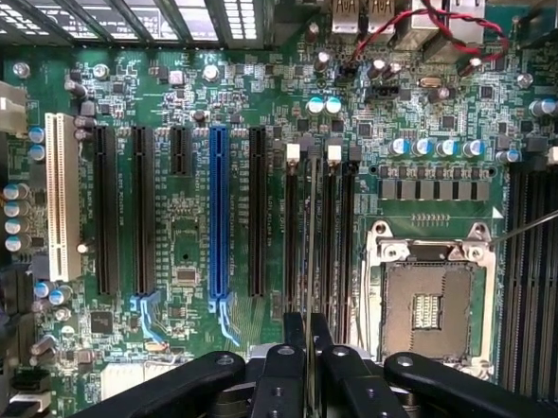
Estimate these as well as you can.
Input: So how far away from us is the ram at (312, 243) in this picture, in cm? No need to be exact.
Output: approximately 20 cm
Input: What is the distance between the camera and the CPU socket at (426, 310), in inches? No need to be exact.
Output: approximately 8 in
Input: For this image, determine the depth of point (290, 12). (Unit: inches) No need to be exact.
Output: approximately 8 in
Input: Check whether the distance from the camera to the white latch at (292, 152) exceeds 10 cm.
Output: yes
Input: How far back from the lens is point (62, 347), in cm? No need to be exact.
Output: approximately 21 cm
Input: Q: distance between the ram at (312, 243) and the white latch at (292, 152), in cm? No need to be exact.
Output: approximately 5 cm
